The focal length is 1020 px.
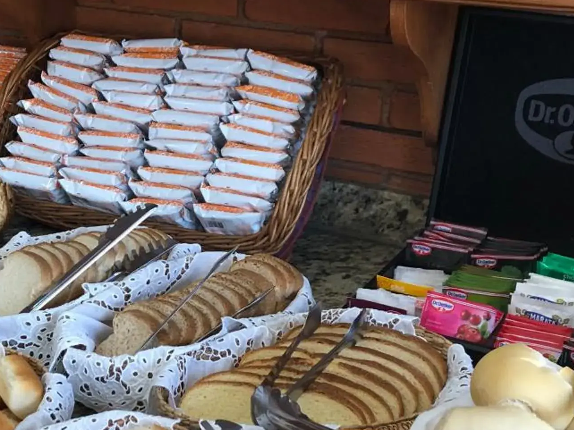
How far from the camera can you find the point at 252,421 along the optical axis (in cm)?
96

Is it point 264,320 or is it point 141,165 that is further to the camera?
point 141,165

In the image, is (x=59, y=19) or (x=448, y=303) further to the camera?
(x=59, y=19)

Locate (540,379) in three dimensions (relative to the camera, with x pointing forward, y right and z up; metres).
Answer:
(0.81, 0.19, -0.13)

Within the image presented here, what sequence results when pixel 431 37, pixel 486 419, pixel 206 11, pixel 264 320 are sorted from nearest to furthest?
pixel 486 419 < pixel 264 320 < pixel 431 37 < pixel 206 11

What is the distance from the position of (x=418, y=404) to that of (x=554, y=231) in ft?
1.73

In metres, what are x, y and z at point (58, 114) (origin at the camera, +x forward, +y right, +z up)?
(1.55, -0.35, 0.16)

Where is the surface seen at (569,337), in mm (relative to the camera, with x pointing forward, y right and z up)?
(1154, 307, -134)

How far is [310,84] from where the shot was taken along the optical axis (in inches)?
57.8

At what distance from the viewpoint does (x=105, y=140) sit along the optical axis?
1493 mm

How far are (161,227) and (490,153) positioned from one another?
47 centimetres

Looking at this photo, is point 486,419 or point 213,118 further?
point 213,118

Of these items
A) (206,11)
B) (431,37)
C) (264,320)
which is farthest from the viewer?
(206,11)

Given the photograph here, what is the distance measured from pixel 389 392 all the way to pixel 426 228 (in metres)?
0.49

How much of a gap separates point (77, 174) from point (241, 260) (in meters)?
0.34

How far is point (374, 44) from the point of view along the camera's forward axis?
1537 mm

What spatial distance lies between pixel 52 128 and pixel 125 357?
2.02 feet

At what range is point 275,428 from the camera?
0.84 meters

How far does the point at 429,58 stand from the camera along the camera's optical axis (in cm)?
136

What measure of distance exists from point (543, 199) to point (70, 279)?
0.65 meters

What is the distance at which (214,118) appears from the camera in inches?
57.8

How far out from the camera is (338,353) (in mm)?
1038

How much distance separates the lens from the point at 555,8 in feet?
3.70
